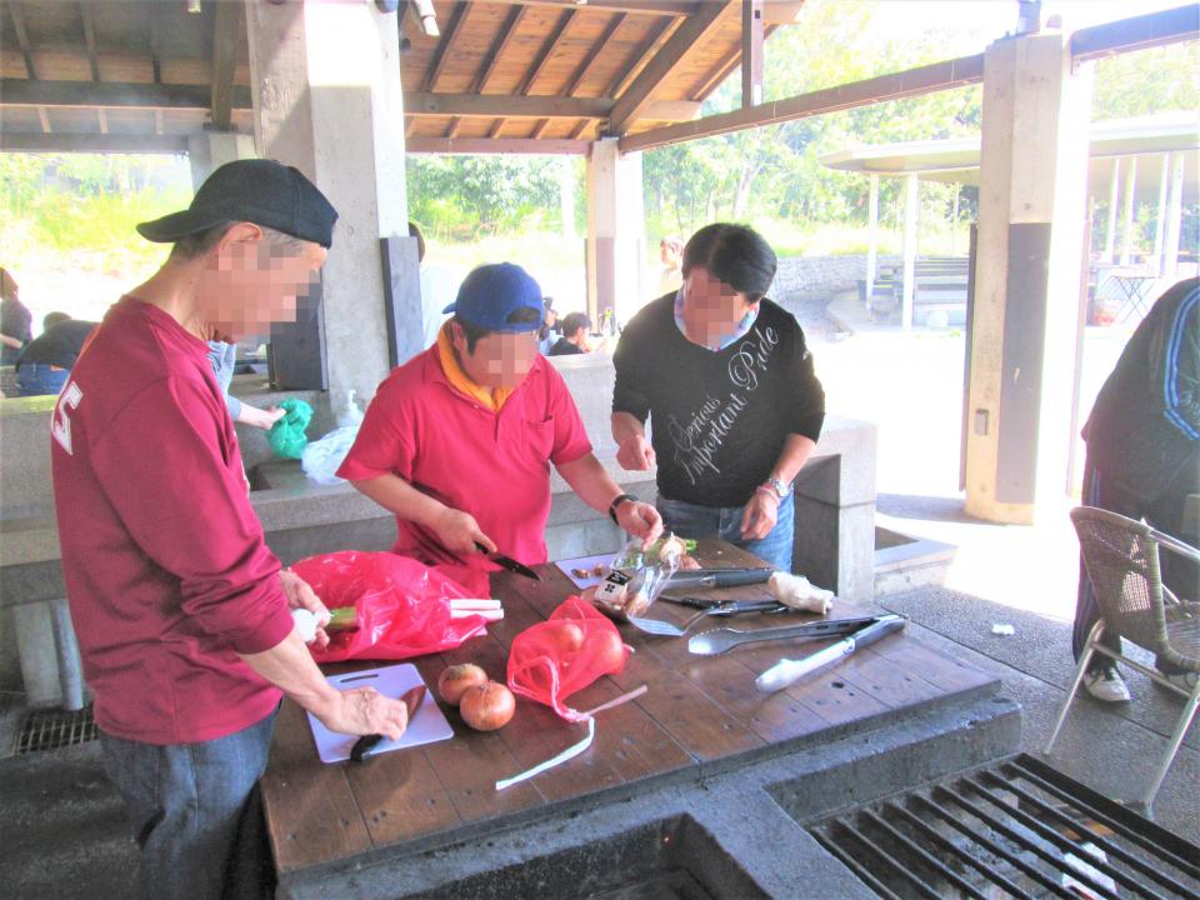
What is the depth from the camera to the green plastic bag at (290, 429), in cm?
406.6
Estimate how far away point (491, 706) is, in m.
1.571
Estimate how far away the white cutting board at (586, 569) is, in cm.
242.6
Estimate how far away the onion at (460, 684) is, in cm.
166.8
